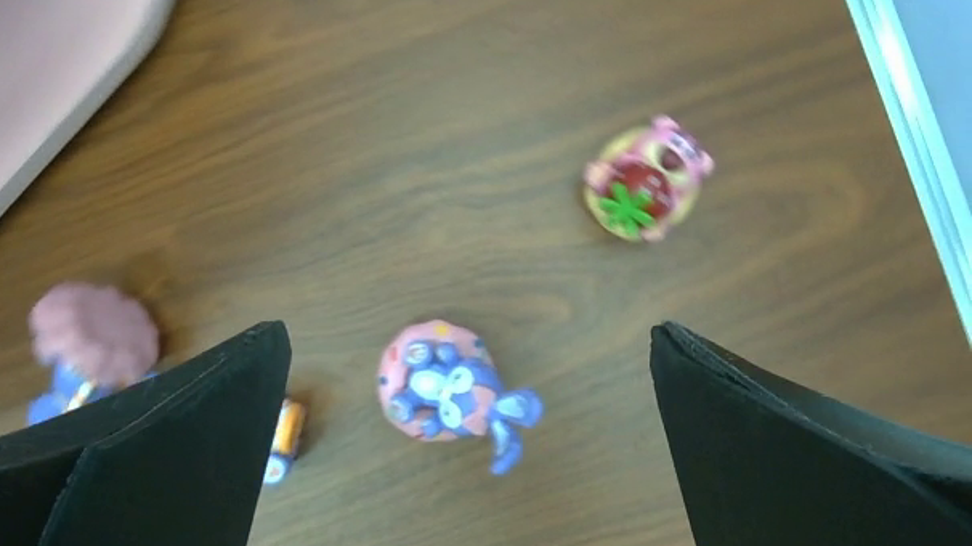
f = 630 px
How far left or right of the fingertips is the round plastic toy?
3.0 inches to the right.

fingertips to the round plastic toy, forward component along the approach axis only?
5.0 inches.

